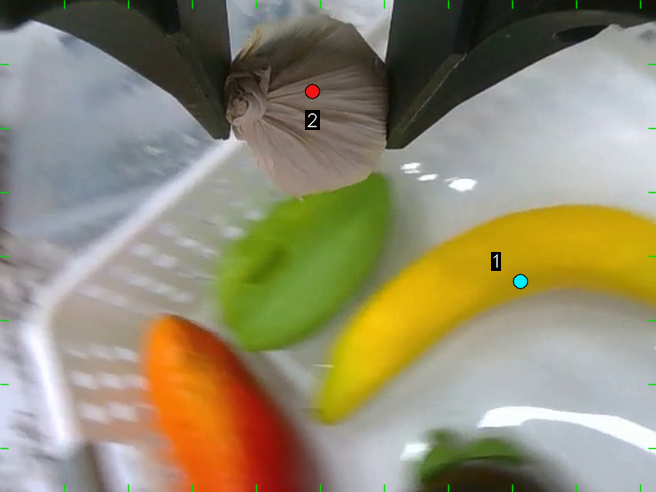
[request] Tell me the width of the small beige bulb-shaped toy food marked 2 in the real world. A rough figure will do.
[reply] Roughly 38 mm.
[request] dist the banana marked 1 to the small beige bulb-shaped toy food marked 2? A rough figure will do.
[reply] Around 126 mm, point to point.
